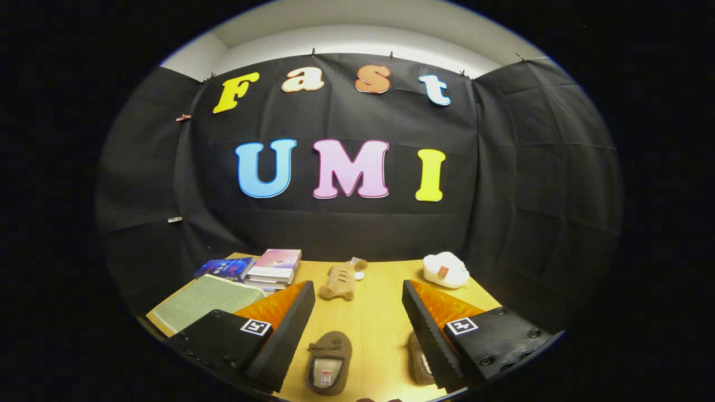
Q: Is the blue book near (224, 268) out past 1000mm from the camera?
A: nope
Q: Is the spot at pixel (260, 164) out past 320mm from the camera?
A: yep
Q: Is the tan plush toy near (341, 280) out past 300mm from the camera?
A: yep
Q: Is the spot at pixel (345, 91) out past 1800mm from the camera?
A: nope
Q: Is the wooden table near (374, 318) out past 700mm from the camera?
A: nope
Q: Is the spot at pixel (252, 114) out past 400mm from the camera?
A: yep
